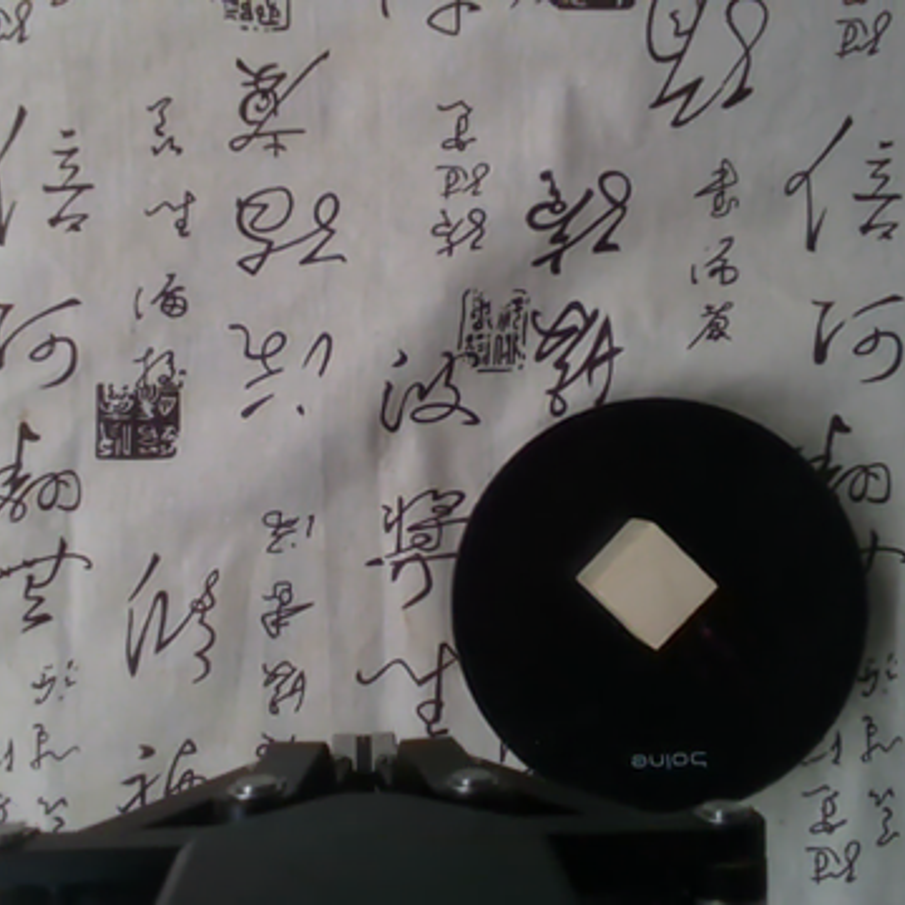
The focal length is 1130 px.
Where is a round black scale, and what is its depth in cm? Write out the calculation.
Position in the image: (579, 692)
Opposite edges: (453, 604), (866, 604)
Size in the image = 866 − 453 = 413 px
Actual size ≈ 14.9 cm
Depth = focal length × actual size / size in the image = 1130 × 14.9 / 413 = 40.8 cm
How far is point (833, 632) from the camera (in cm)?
41.0
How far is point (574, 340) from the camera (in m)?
0.43
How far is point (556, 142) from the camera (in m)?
0.42
